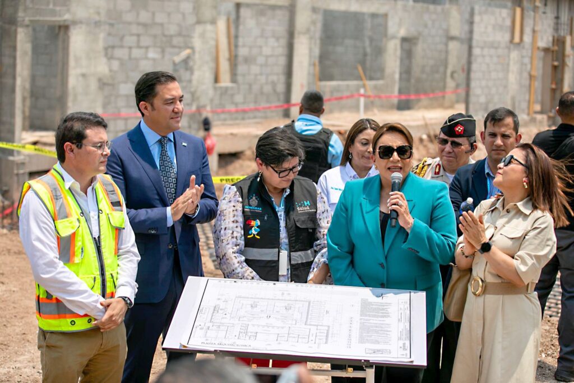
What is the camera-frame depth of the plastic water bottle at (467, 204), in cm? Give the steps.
Edge pixels: (467, 197), (467, 212)
Real size across the line of sight ≈ 8.8 cm
Size in pixels = 212 - 197 = 15 px
Focal length ≈ 740 px
Distance from the camera = focal length * real size / size in pixels = 740 * 8.8 / 15 = 434.1 cm
